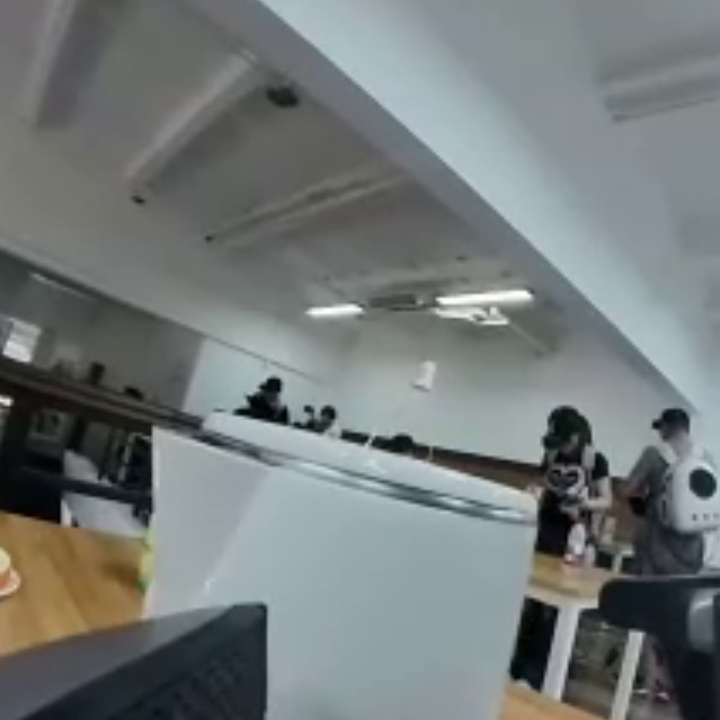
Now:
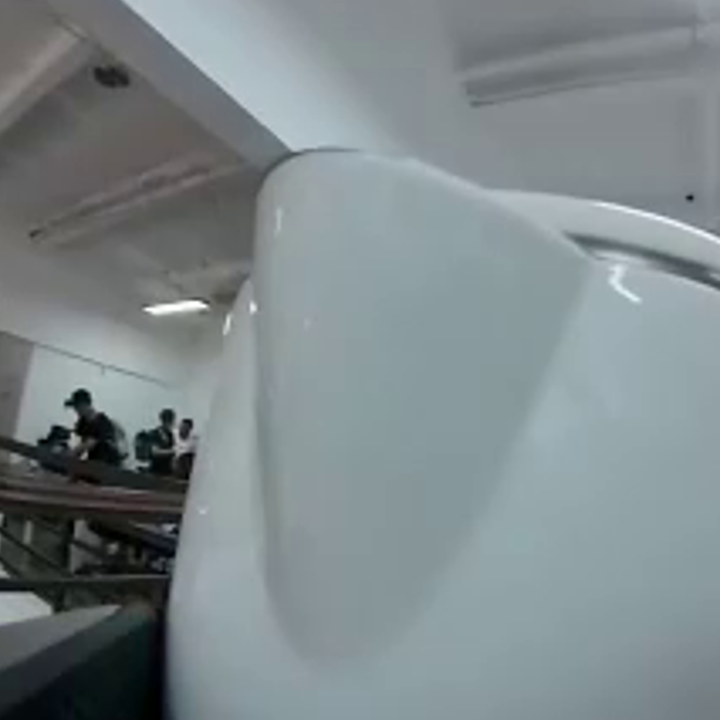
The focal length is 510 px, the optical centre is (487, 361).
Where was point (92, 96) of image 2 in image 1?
[265, 114]
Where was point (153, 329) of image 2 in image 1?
[313, 330]
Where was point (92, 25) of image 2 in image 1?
[264, 50]
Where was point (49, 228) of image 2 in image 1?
[222, 233]
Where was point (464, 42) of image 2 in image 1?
[604, 57]
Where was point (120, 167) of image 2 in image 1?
[288, 180]
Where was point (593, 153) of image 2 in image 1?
out of view
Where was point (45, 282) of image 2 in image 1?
[217, 281]
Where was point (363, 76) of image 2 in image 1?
[507, 92]
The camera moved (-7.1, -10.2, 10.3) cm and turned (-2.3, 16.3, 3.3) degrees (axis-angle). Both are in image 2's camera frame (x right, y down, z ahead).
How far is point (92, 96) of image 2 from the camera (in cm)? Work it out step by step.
Same point in image 1: (265, 114)
Lens distortion: too large to triangulate
Estimated depth: about 314.7 cm
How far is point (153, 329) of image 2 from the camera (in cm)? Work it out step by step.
Same point in image 1: (313, 330)
Lens distortion: too large to triangulate
Estimated depth: about 607.5 cm
